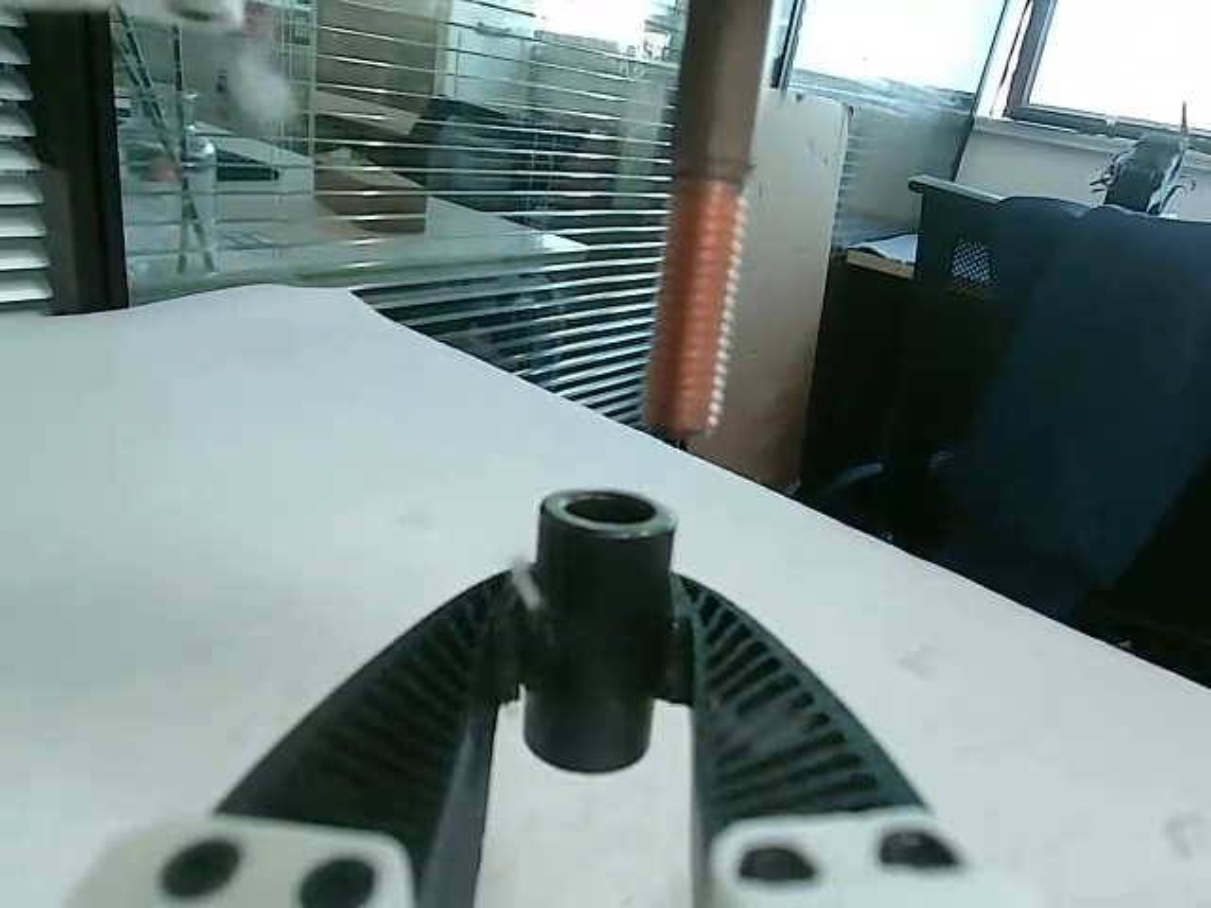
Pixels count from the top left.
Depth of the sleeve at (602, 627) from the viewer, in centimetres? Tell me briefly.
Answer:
From the lens, the sleeve at (602, 627) is about 12.6 cm away.
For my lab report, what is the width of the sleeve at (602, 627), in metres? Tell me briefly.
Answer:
The width across the sleeve at (602, 627) works out to 0.023 m.
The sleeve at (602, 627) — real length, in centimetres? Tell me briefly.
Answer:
Based on the photo, the length of the sleeve at (602, 627) is estimated at 4.3 cm.
